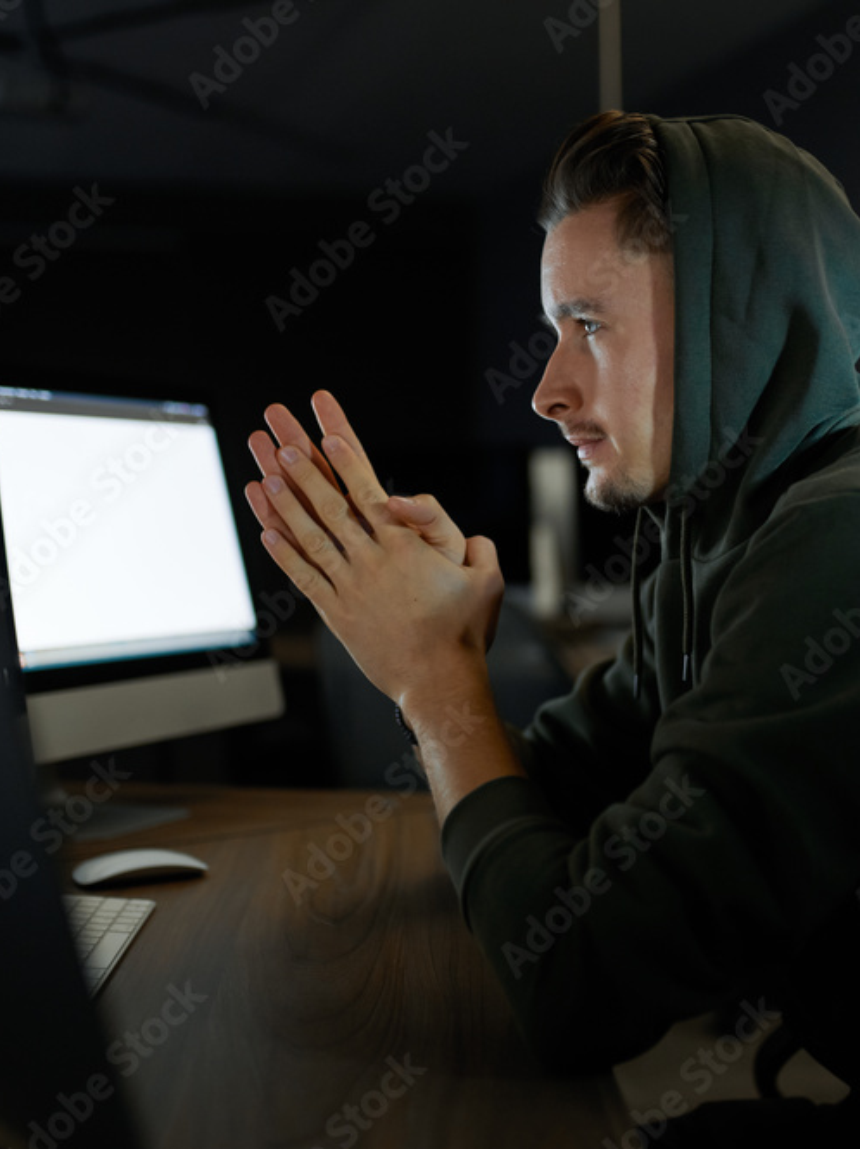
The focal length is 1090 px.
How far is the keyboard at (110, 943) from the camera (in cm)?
93.8
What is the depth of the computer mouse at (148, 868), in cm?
108.8
